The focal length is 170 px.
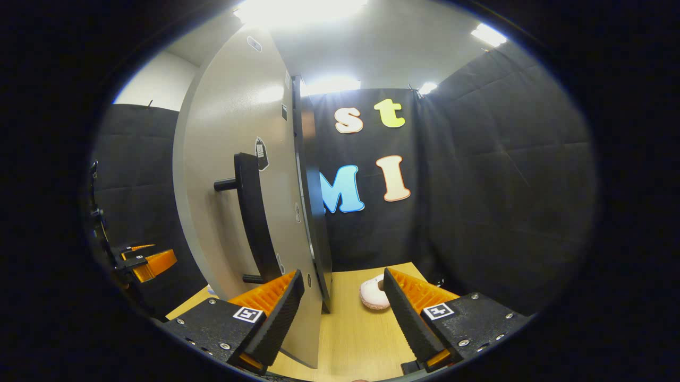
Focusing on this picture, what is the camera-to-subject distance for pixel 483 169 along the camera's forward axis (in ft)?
1.909

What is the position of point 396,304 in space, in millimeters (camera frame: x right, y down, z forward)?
(40, 88, 93)

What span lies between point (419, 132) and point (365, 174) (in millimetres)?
513

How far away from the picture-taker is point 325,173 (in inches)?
40.80

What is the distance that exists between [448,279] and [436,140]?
0.962 meters

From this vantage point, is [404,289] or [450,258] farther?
[450,258]

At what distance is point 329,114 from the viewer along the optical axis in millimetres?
1087

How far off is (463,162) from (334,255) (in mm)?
928

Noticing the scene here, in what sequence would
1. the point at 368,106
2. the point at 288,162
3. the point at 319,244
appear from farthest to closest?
the point at 368,106, the point at 319,244, the point at 288,162

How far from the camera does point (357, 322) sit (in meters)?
0.427

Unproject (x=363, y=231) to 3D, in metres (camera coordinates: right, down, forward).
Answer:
(0.132, 0.238, 0.951)

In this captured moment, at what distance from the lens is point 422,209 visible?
3.089 feet

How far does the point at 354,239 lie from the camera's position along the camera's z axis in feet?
3.113

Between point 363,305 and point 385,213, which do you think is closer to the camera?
point 363,305

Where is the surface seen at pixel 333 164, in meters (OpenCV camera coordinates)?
(-0.045, -0.213, 1.039)

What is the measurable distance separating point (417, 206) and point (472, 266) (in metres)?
0.525

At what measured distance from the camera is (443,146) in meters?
0.815

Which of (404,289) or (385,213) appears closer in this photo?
(404,289)

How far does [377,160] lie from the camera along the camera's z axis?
101.0 centimetres

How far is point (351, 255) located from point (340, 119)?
1014mm

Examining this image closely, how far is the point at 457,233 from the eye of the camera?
2.367 ft

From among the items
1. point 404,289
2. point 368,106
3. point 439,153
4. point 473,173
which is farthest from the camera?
point 368,106

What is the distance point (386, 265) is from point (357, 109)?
1195mm
